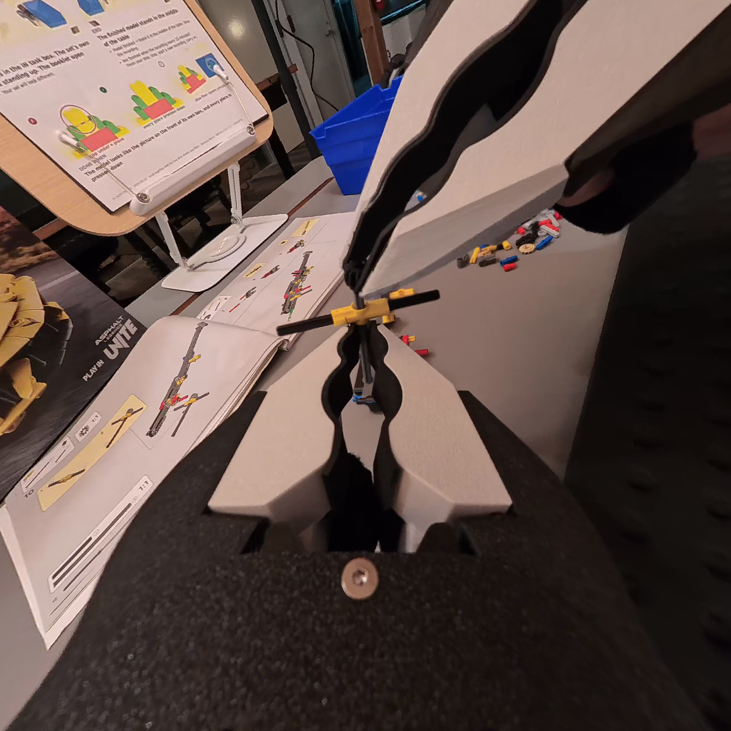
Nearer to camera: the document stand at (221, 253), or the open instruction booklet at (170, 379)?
The open instruction booklet is the nearer one.
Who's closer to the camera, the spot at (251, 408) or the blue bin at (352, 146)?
the spot at (251, 408)
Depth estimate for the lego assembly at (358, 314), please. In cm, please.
That's 13 centimeters.
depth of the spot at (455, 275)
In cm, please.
It's 30 centimeters away.
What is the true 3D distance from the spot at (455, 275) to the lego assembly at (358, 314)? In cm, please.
They're about 20 centimeters apart.
